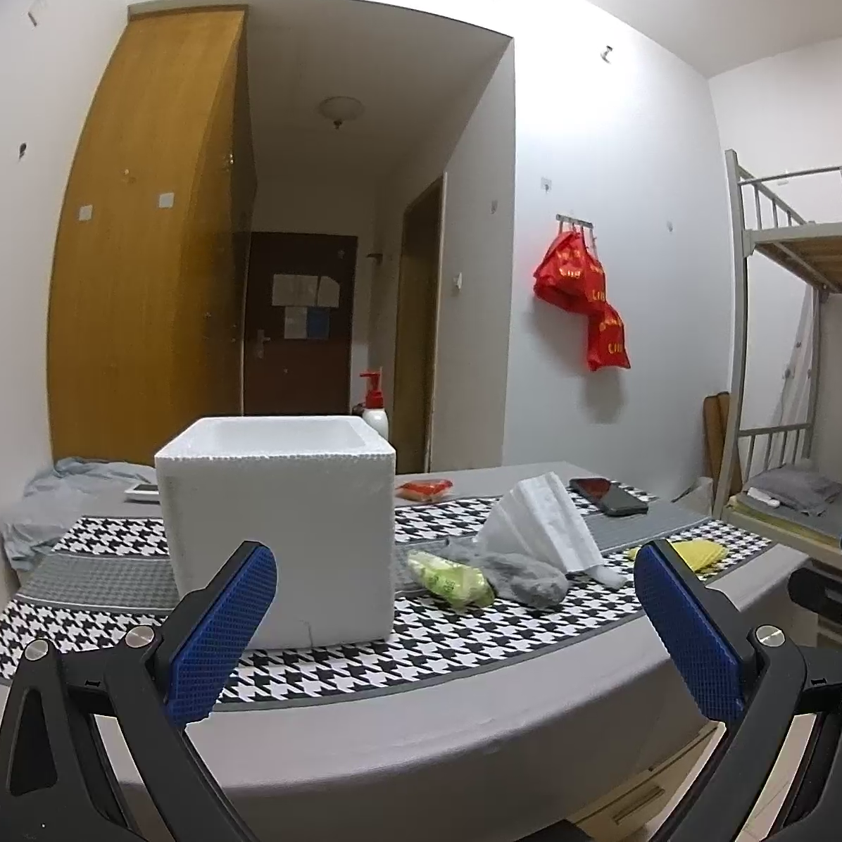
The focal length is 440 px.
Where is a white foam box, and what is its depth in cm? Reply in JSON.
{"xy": [279, 531], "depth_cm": 28.3}
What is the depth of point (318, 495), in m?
0.291
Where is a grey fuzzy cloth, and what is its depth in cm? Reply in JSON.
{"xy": [525, 576], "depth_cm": 41.0}
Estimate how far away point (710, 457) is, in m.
2.264
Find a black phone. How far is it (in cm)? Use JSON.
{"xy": [609, 496], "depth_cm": 68.9}
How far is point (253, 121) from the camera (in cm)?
229.6
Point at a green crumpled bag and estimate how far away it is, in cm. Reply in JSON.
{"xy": [449, 577], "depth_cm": 38.6}
